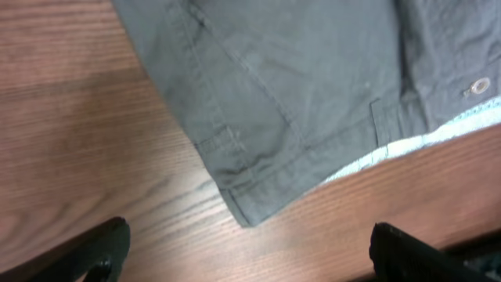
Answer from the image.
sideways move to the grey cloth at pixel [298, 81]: 1.5 in right
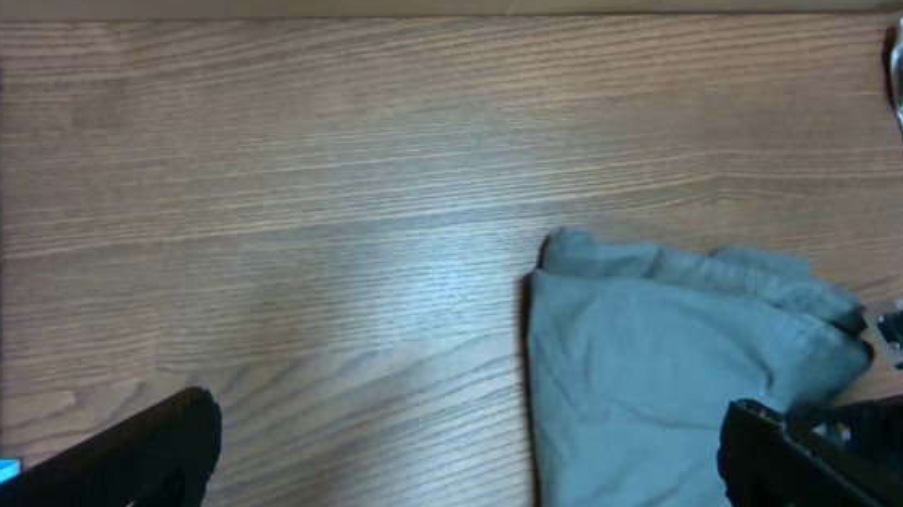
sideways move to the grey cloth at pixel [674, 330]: 6.0 in right
